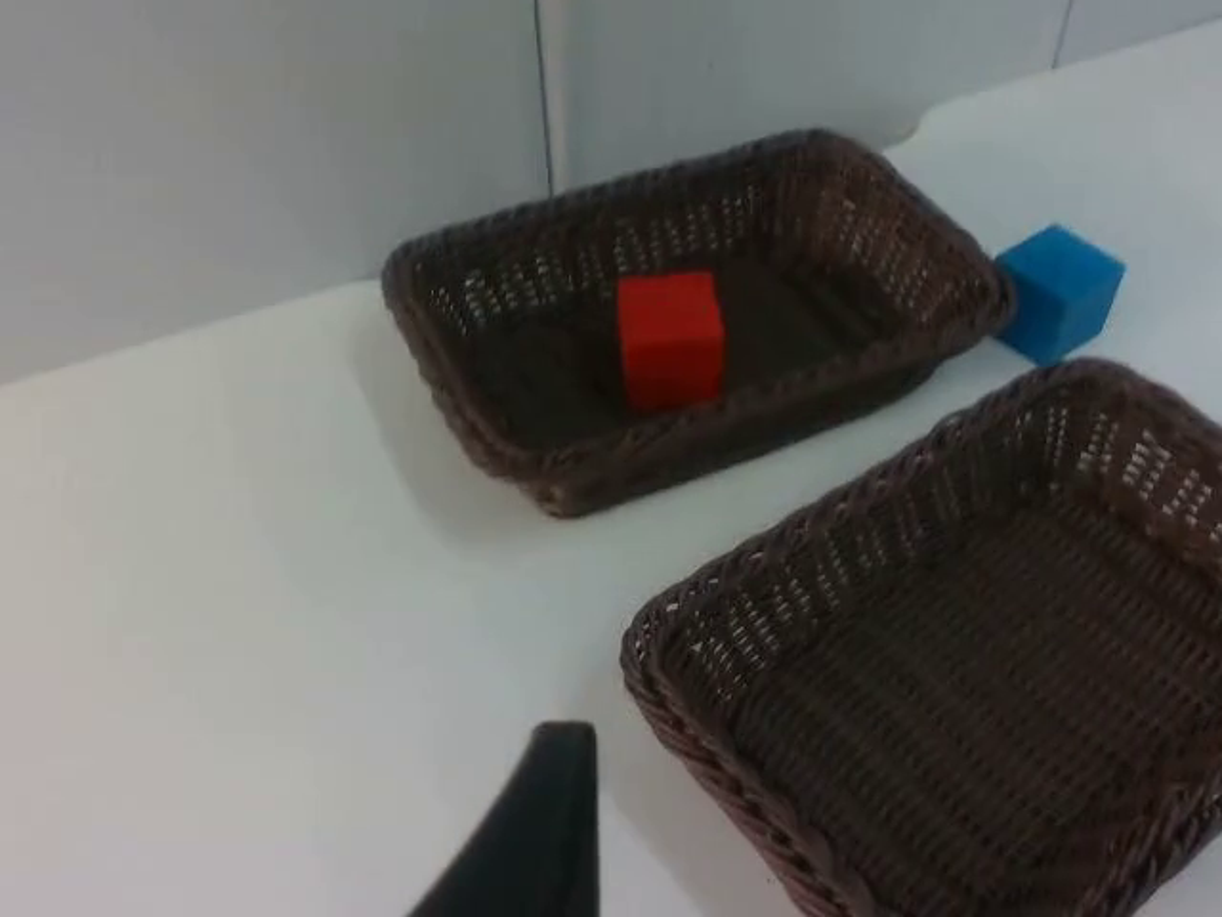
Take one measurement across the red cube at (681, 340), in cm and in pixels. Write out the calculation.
True size ~ 5.1 cm
Edges: (620, 345), (723, 337)
Apparent size = sqrt((723 - 620)**2 + (345 - 337)**2) = 103 px
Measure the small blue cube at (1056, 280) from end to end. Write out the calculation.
True size ~ 6.9 cm
Edges: (1015, 350), (1082, 239)
Apparent size = sqrt((1082 - 1015)**2 + (350 - 239)**2) = 130 px
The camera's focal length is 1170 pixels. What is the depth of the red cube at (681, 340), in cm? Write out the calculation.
Depth = focal length * true size / apparent size = 1170 * 5.1 / 103 = 57.9 cm
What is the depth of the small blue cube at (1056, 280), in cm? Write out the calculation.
Depth = focal length * true size / apparent size = 1170 * 6.9 / 130 = 62.1 cm
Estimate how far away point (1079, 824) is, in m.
0.46
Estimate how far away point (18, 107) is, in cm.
56.2
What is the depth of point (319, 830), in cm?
47.9
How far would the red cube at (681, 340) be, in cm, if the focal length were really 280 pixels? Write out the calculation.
Depth = focal length * true size / apparent size = 280 * 5.1 / 103 = 13.9 cm
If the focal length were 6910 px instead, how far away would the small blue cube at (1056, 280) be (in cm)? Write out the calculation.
Depth = focal length * true size / apparent size = 6910 * 6.9 / 130 = 366.8 cm
